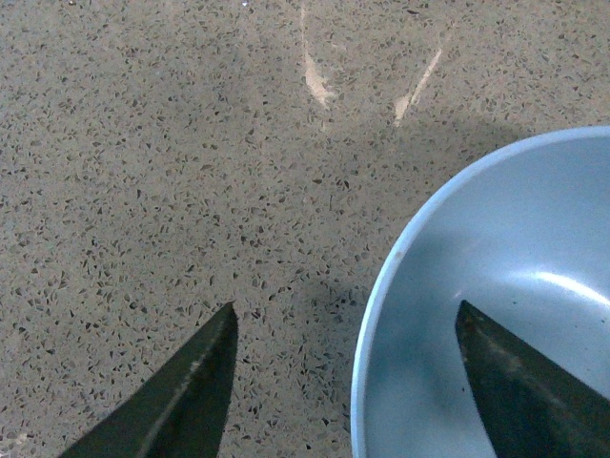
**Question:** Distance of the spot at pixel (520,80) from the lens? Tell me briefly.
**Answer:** It's roughly 7 inches from the lens.

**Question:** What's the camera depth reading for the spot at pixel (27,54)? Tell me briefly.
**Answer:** Around 7 inches.

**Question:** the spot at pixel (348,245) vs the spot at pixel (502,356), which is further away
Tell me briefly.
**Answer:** the spot at pixel (348,245)

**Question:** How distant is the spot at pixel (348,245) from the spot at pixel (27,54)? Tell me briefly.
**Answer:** It's about 6 inches.

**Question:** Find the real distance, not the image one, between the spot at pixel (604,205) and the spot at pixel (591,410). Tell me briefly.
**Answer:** It's about 3 inches.

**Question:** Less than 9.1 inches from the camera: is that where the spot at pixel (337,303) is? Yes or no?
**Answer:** yes

